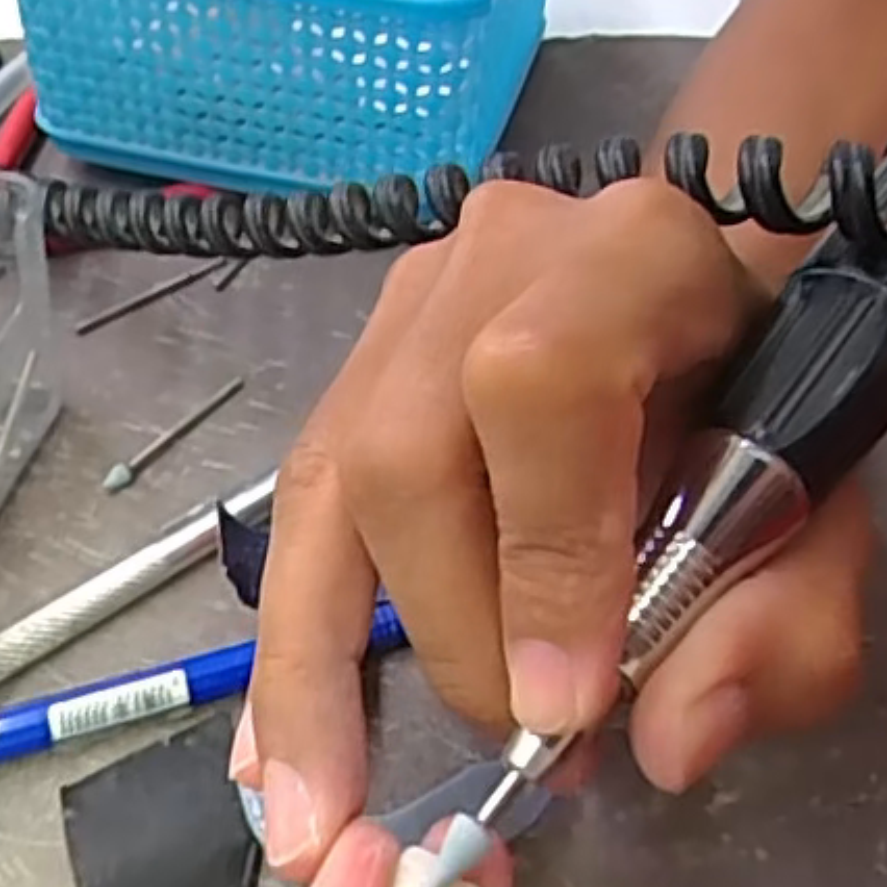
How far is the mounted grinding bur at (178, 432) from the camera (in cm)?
27.1
